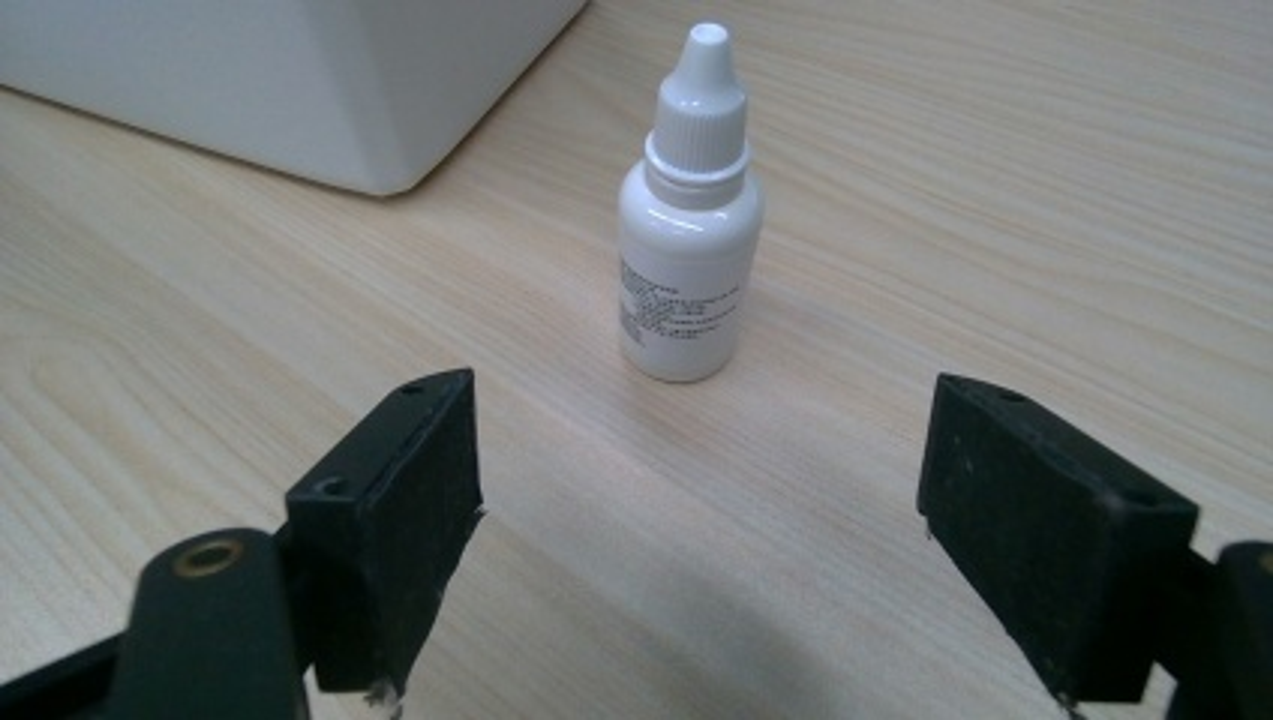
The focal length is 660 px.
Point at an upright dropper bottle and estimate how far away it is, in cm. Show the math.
Position in the image: (689, 226)
Edge pixels: (619, 202), (761, 202)
Apparent size = 761 - 619 = 142 px
Actual size ~ 2.9 cm
Distance = focal length * actual size / apparent size = 660 * 2.9 / 142 = 13.5 cm
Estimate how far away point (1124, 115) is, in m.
0.25
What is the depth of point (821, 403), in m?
0.17
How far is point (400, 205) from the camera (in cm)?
20.9
